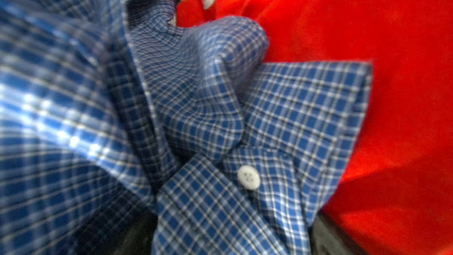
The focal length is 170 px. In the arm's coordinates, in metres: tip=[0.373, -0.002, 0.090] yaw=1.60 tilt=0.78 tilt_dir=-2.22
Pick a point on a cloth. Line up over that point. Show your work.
Cloth: pixel (208, 126)
Spot straight below the gripper: (230, 213)
Offset right in the picture ≈ -0.006 m
Offset up in the picture ≈ 0.046 m
Picture right, in the arm's axes = (cos(yaw), sin(yaw)) = (cos(1.60), sin(1.60)) = (-0.029, 1.000)
Picture up, in the arm's axes = (-sin(yaw), cos(yaw)) = (-1.000, -0.029)
Move = offset right × picture right + offset up × picture up = -0.006 × (-0.029, 1.000) + 0.046 × (-1.000, -0.029) = (-0.046, -0.007) m
Target = tip + move = (0.373, -0.002) + (-0.046, -0.007) = (0.327, -0.009) m
Length of the move = √((-0.046)² + (-0.007)²) = 0.047 m
Lined up before moving (within 0.02 m)? 0.047 ≥ 0.02, so no
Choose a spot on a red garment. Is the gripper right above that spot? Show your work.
Red garment: pixel (404, 100)
Spot straight below the gripper: (230, 213)
Offset right in the picture ≈ 0.072 m
Offset up in the picture ≈ 0.057 m
Picture right, in the arm's axes = (cos(yaw), sin(yaw)) = (cos(1.60), sin(1.60)) = (-0.029, 1.000)
Picture up, in the arm's axes = (-sin(yaw), cos(yaw)) = (-1.000, -0.029)
Move = offset right × picture right + offset up × picture up = 0.072 × (-0.029, 1.000) + 0.057 × (-1.000, -0.029) = (-0.059, 0.070) m
Target = tip + move = (0.373, -0.002) + (-0.059, 0.070) = (0.314, 0.068) m
Length of the move = √((-0.059)² + 0.070²) = 0.092 m
Lined up (within 0.02 m)? 0.092 ≥ 0.02, so no
